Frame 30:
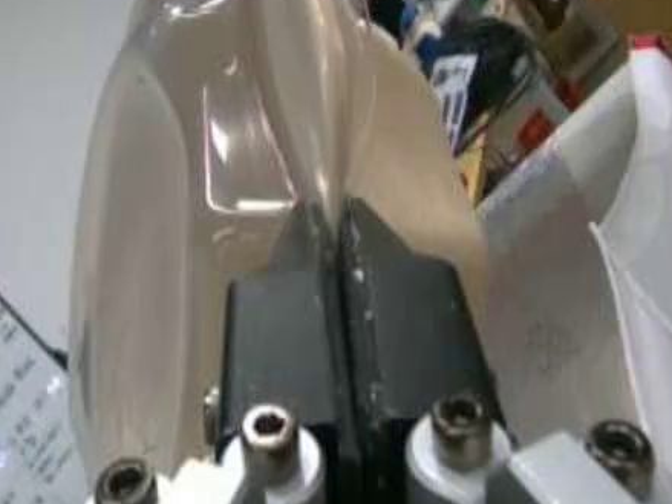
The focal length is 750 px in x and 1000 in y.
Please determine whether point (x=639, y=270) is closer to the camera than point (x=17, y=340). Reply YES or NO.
YES
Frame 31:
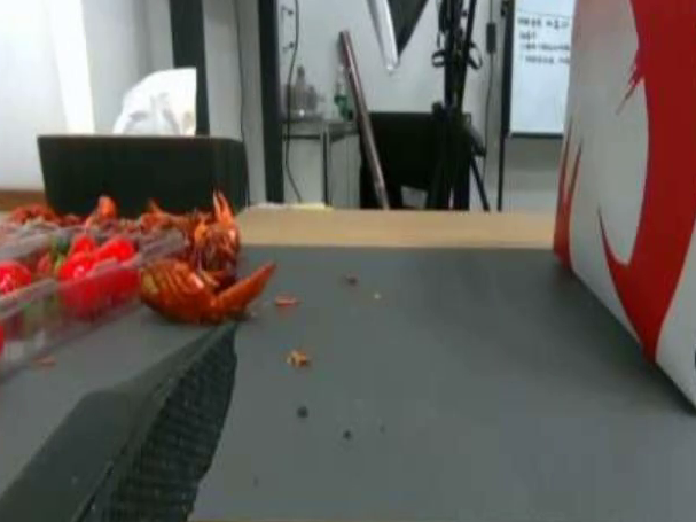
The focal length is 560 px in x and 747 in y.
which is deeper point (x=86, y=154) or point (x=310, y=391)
Point (x=86, y=154)
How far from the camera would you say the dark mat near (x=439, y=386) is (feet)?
0.9 ft
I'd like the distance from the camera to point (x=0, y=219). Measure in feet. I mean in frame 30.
9.9 ft
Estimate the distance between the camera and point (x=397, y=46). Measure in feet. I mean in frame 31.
4.4 ft
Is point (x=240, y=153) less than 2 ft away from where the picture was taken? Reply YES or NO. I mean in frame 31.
NO
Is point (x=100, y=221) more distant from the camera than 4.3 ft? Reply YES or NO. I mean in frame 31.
NO
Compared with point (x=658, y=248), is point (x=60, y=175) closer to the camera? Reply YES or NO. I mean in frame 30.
NO
